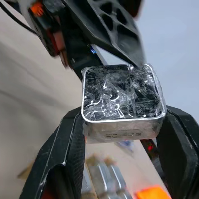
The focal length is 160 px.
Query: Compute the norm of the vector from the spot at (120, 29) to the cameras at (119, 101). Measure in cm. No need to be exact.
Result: 4 cm.
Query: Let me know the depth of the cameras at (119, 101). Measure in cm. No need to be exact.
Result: 9 cm.
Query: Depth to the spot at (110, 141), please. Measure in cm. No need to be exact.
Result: 10 cm.
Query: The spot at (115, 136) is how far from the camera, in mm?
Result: 91 mm.
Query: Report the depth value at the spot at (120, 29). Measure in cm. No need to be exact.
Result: 9 cm.
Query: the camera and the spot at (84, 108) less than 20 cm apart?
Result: Yep.
